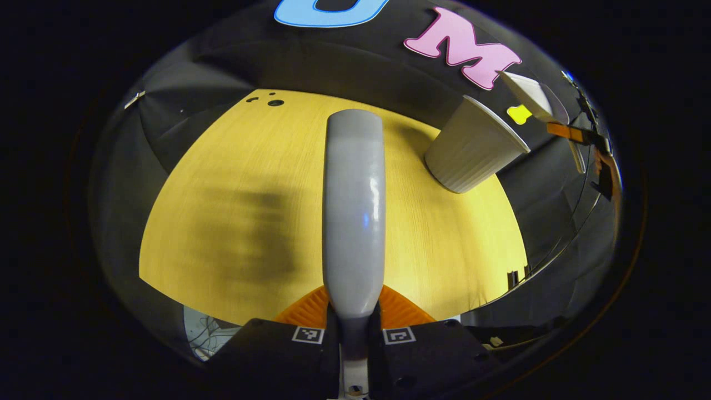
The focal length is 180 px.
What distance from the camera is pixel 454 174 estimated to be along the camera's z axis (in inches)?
14.46

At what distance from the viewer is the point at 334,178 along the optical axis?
10.3cm

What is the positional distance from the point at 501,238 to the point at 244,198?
25.09 inches

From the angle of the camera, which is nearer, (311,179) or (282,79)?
(311,179)

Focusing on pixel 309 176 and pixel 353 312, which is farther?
pixel 309 176

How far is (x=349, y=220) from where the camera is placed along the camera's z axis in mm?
100

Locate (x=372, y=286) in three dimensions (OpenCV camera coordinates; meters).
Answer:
(0.011, 0.058, 0.097)

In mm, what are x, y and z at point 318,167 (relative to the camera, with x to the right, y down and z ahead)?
(-63, -70, 296)

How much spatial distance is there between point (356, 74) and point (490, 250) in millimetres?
682

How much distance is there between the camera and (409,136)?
483 mm

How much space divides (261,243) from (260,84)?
23.98 inches

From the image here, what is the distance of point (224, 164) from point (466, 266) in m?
0.506

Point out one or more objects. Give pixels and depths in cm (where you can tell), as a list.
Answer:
- white ribbed garbage bin [472, 147]: 29.8 cm
- small broom [527, 95]

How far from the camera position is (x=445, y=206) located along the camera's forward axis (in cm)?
35.9

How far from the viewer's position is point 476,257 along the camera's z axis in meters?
0.315

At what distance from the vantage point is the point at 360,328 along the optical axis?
9.0 centimetres

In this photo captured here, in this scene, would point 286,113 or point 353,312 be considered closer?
point 353,312

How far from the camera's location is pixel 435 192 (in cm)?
37.1
